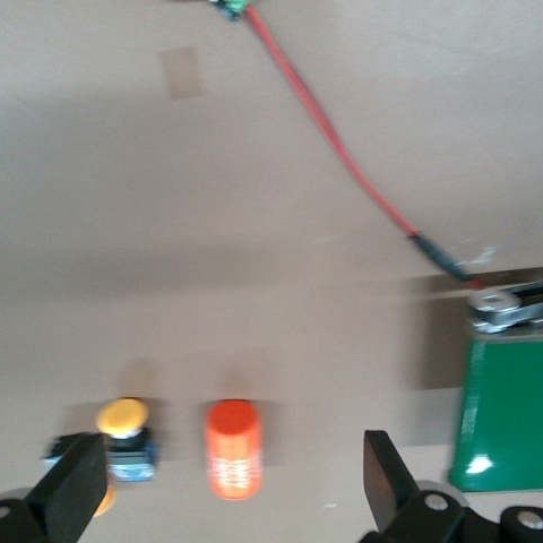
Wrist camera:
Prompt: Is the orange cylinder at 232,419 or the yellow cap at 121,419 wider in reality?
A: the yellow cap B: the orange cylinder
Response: B: the orange cylinder

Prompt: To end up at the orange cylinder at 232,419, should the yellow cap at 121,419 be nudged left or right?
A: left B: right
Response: B: right

